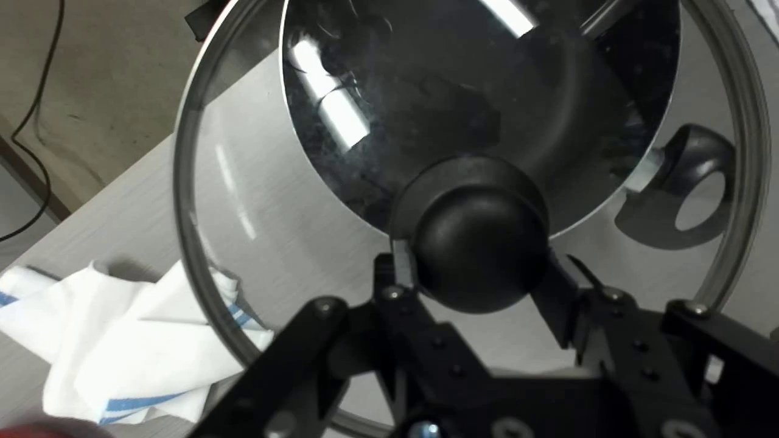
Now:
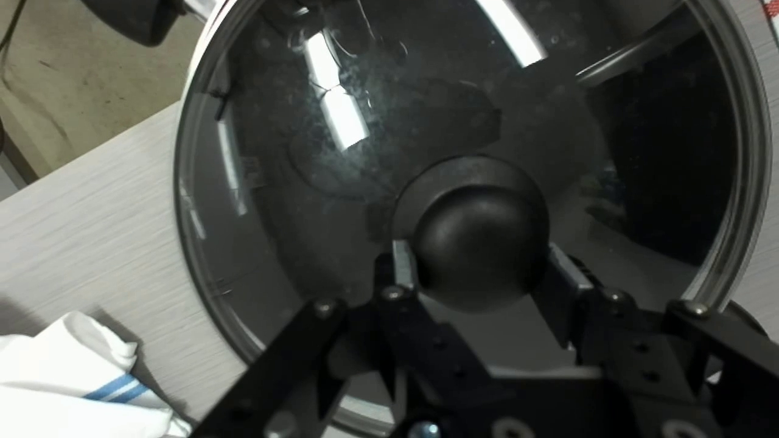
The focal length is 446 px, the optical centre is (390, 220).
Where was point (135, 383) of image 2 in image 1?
[241, 312]
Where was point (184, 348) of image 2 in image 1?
[276, 279]
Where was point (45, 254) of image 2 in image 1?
[156, 215]
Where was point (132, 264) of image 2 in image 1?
[226, 212]
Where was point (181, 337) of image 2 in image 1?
[272, 269]
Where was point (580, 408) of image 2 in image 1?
on the gripper
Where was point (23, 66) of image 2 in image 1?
[55, 121]
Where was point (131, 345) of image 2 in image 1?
[234, 281]
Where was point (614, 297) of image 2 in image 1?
on the gripper
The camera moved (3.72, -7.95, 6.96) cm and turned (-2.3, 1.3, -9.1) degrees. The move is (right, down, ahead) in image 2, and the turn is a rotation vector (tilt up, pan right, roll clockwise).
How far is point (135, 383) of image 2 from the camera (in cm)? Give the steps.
Match in image 1: (241, 312)
Lens distortion: small
Without the rotation = (241, 312) rotated by (2.3, -1.3, 9.1) degrees = (219, 269)
Disparity in y = 269 − 383 = -114 px
Pixels from centre = 269 − 220 = 49 px
Depth = (focal length × move down − pixels from centre × move ahead) / disparity = (446 × (-7.95) − 49 × 6.96) / (-114) = (-3545.7 − 341.04) / (-114) = -3886.74 / (-114) = 34.1 cm
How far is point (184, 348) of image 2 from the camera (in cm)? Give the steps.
Match in image 1: (276, 279)
Lens distortion: small
Without the rotation = (276, 279) rotated by (2.3, -1.3, 9.1) degrees = (259, 242)
Disparity in y = 242 − 348 = -106 px
Pixels from centre = 242 − 220 = 22 px
Depth = (focal length × move down − pixels from centre × move ahead) / disparity = (446 × (-7.95) − 22 × 6.96) / (-106) = (-3545.7 − 153.12) / (-106) = -3698.82 / (-106) = 34.9 cm
